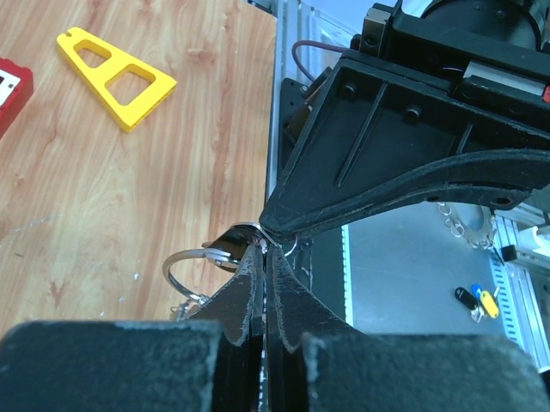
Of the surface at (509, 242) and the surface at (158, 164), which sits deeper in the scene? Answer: the surface at (509, 242)
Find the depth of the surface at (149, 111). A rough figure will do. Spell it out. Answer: forty-four centimetres
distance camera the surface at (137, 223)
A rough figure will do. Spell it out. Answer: thirty-nine centimetres
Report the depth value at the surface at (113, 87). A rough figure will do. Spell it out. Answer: forty-three centimetres
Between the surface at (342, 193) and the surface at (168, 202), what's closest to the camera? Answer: the surface at (342, 193)
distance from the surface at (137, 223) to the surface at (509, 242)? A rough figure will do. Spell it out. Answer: seventy-one centimetres
